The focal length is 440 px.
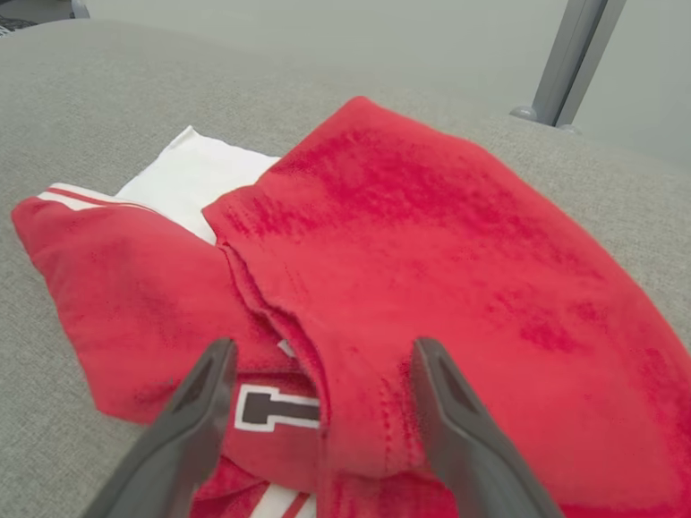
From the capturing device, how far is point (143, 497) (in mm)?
60

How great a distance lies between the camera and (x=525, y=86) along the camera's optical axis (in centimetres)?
64.9

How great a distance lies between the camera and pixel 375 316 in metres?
0.14

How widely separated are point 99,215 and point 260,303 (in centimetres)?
8.6

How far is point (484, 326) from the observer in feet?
0.45

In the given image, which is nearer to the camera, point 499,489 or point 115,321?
point 499,489

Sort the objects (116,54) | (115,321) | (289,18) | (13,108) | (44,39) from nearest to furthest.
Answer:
(115,321), (13,108), (116,54), (44,39), (289,18)

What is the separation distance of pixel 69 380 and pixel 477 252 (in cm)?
16.5

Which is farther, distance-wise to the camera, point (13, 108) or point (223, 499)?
point (13, 108)

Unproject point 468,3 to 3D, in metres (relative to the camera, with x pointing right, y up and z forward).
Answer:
(0.159, 0.333, 0.625)

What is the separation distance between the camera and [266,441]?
0.12 m

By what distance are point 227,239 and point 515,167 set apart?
0.20 m

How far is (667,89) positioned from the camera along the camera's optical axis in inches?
21.75

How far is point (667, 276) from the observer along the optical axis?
222mm

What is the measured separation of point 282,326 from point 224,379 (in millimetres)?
35

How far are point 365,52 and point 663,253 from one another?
610 mm

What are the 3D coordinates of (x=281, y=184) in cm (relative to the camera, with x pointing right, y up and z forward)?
(-2.8, 3.1, 19.1)

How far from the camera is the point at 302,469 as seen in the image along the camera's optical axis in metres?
0.12

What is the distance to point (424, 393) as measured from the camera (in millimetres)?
91

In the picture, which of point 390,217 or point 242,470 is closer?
point 242,470

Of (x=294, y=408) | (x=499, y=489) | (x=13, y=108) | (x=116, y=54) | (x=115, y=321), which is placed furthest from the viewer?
(x=116, y=54)

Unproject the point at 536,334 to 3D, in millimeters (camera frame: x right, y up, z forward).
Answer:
(58, -23, 137)

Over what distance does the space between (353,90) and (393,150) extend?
0.21 meters
